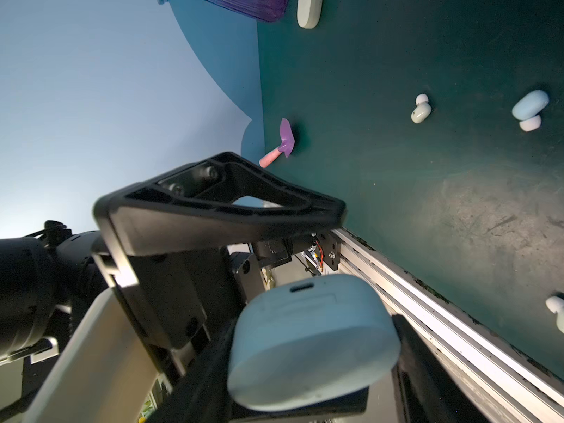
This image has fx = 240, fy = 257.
The gap from the gripper tips to the blue case at (317,322) is around 29 mm.
